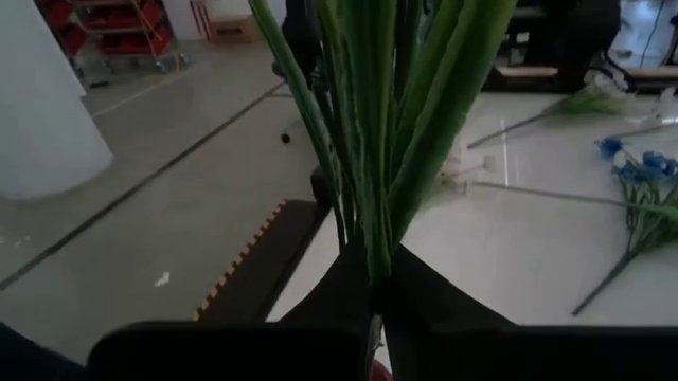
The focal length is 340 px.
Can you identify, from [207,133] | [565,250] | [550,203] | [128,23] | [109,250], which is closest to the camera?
[565,250]

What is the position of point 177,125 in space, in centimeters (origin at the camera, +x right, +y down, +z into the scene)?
(-143.7, -59.0, 298.2)

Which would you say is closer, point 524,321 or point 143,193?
point 524,321

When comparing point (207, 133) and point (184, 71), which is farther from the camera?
point (184, 71)

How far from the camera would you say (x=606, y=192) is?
445 mm

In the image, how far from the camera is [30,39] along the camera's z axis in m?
1.94

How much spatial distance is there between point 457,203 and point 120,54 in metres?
5.16

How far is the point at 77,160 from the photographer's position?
7.407 feet

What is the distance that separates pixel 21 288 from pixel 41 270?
0.10 metres

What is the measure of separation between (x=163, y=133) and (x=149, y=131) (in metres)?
0.18

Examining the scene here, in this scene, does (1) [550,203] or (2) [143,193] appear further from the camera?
(2) [143,193]

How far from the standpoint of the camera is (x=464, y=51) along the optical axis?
0.245 ft

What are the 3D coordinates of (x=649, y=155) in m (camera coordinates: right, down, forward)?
(0.412, -0.051, 0.455)

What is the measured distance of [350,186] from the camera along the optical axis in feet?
0.32

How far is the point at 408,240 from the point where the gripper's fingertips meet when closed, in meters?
0.32

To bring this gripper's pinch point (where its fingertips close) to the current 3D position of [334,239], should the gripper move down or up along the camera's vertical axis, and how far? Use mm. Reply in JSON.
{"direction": "down", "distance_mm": 40}

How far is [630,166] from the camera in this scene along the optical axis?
437 mm

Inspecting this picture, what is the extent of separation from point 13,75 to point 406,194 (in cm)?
265.5

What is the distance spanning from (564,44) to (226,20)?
5.36 meters

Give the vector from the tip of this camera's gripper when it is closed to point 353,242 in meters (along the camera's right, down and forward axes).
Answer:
(-0.007, -0.004, -0.010)

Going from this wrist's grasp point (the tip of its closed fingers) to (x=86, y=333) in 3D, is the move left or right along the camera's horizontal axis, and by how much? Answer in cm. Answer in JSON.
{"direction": "left", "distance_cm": 102.3}

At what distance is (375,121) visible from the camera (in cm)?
8.2

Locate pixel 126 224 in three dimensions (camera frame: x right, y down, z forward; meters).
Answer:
(-1.198, 0.178, 1.894)

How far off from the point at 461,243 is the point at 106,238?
2.00 metres

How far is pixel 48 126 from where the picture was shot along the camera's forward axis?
6.805ft

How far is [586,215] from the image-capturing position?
1.362ft

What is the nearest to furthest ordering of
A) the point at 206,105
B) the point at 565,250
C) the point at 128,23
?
the point at 565,250
the point at 206,105
the point at 128,23
